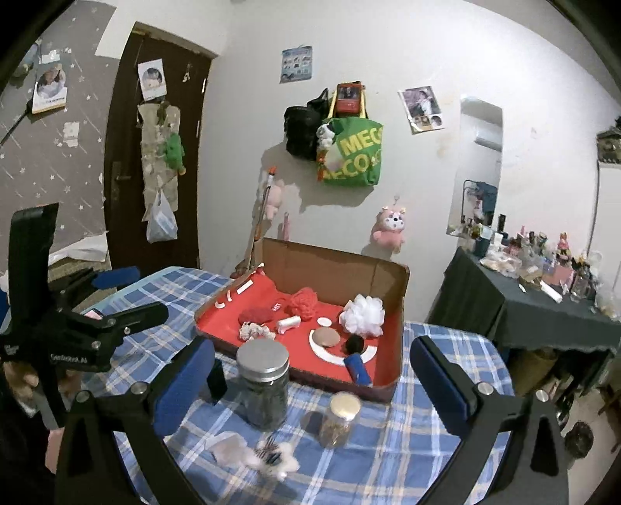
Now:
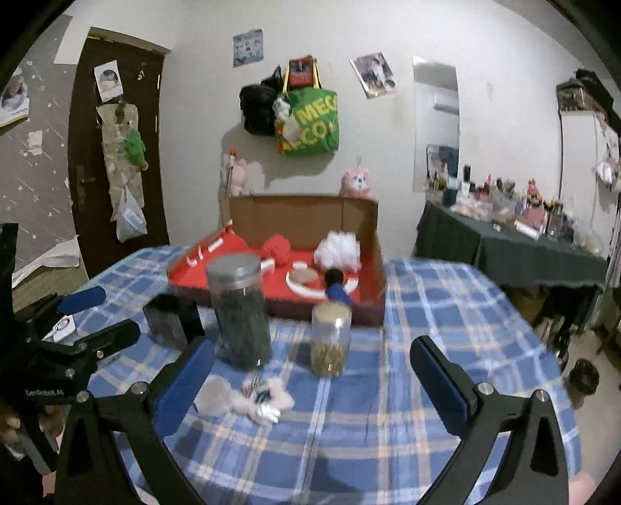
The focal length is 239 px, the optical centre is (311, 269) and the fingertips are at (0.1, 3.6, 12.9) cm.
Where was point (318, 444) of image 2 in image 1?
[312, 502]
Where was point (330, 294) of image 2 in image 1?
[348, 364]
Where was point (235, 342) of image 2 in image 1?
[254, 406]
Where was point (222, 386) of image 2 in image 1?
[239, 443]
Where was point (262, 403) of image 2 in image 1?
[272, 464]
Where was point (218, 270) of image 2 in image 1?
[250, 365]
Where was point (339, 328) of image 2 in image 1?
[349, 420]
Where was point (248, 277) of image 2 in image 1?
[276, 374]
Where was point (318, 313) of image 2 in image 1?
[333, 403]
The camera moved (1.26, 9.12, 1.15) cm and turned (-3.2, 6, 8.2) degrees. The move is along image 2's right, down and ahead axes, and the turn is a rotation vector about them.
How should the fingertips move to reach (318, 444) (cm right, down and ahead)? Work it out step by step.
In image 1: (312, 502)
Lens distortion: too large to triangulate
Depth ≈ 17.3 cm
Right of the camera ≈ 0.7 cm
Down from the camera ≈ 15.8 cm
From the fingertips = (right, down, depth) - fingertips = (0.7, 15.8, 17.3) - (0.1, 3.6, 12.9) = (0.6, 12.2, 4.4) cm
Between the fingers? no
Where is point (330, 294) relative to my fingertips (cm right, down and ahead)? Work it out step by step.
In image 1: (348, 364)
Lens distortion: too large to triangulate
Depth ≈ 38.9 cm
Right of the camera = (x - centre x) · depth / focal length = (330 - 311) · 38.9 / 239 = 3.1 cm
Down from the camera = (y - centre y) · depth / focal length = (294 - 269) · 38.9 / 239 = 4.1 cm
From the fingertips = (right, down, depth) - fingertips = (3.1, 4.1, 38.9) - (0.1, 3.6, 12.9) = (3.0, 0.5, 26.0) cm
Between the fingers? no
